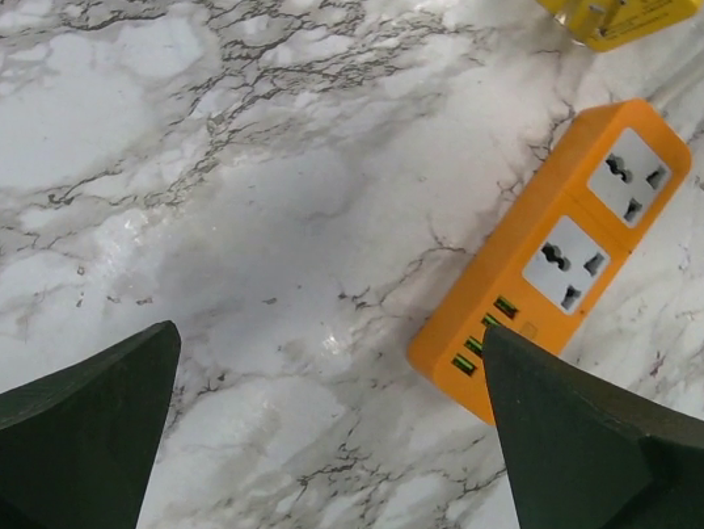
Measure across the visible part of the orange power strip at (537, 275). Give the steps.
Actual size ≈ 15.6 cm
Edge pixels: (450, 395), (656, 114)
Size in the image = sqrt((656 - 450)^2 + (395 - 114)^2) = 348 px
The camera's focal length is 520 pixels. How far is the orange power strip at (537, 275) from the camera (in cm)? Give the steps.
Depth = focal length * actual size / size in the image = 520 * 15.6 / 348 = 23.3 cm
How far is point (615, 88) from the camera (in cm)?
25.9
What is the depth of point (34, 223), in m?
0.209
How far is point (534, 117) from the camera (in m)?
0.251
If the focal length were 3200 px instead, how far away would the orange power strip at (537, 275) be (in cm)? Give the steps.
Depth = focal length * actual size / size in the image = 3200 * 15.6 / 348 = 143.4 cm
